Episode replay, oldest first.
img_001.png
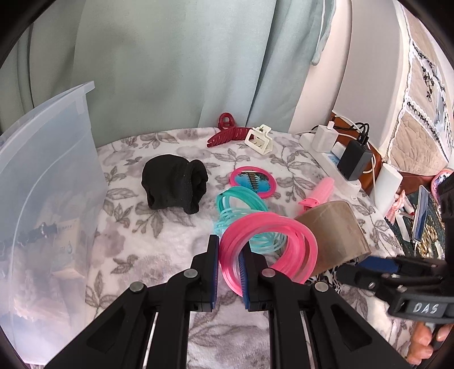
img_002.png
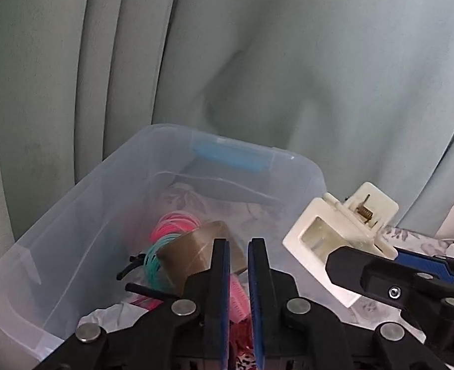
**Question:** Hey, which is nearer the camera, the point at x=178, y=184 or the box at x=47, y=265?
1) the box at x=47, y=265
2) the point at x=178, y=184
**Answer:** 1)

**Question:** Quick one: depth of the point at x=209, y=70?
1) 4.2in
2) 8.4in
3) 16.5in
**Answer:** 3)

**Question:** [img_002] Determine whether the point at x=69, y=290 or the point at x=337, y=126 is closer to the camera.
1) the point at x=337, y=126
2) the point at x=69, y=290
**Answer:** 2)

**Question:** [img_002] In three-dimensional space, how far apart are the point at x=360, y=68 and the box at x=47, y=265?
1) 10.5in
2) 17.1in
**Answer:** 2)

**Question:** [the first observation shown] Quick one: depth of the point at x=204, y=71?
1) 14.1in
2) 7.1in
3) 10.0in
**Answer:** 3)

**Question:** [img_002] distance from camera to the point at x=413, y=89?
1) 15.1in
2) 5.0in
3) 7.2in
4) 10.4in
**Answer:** 1)

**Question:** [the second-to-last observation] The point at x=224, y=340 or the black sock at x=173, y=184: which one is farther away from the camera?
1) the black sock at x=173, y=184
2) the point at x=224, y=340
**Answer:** 1)

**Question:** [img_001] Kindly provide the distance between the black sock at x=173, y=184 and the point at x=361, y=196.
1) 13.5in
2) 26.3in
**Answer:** 1)

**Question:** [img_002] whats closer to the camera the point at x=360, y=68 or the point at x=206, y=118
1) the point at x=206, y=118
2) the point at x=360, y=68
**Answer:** 2)

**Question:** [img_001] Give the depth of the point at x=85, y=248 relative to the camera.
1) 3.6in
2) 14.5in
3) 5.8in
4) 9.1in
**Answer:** 3)

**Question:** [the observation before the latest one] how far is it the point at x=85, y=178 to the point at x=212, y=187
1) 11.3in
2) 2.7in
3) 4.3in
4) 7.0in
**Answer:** 4)

